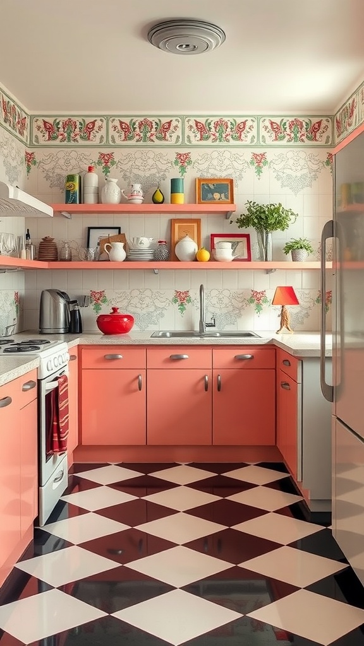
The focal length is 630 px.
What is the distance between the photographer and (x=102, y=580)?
2609mm

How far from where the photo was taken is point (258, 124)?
4863mm

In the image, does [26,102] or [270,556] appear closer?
[270,556]

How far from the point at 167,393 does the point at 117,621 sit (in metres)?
2.12

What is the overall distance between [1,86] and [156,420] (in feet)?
8.11

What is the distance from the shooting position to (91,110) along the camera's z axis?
15.8 ft

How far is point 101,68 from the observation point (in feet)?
12.8

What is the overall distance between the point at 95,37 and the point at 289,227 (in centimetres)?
212

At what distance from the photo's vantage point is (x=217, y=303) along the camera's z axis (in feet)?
16.1

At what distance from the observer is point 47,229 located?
4934mm

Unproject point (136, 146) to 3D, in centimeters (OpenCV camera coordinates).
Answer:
(-35, -137, 488)

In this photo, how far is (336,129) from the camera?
477 cm

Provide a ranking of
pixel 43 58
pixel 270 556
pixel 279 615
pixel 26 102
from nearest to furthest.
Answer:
pixel 279 615 → pixel 270 556 → pixel 43 58 → pixel 26 102

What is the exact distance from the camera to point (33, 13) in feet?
10.3

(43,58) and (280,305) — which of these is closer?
(43,58)

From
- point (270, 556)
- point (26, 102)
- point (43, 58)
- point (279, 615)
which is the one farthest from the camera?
point (26, 102)

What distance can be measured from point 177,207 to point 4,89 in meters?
1.43

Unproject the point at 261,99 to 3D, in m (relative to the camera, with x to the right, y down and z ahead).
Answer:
(0.58, -1.61, 4.55)

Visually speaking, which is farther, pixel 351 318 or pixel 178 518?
pixel 178 518

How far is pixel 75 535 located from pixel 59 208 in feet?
8.12

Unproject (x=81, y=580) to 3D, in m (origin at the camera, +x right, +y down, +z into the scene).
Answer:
(-0.41, 1.06, 2.61)

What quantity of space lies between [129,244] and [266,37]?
6.25 ft

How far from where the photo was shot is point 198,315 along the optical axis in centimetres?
491
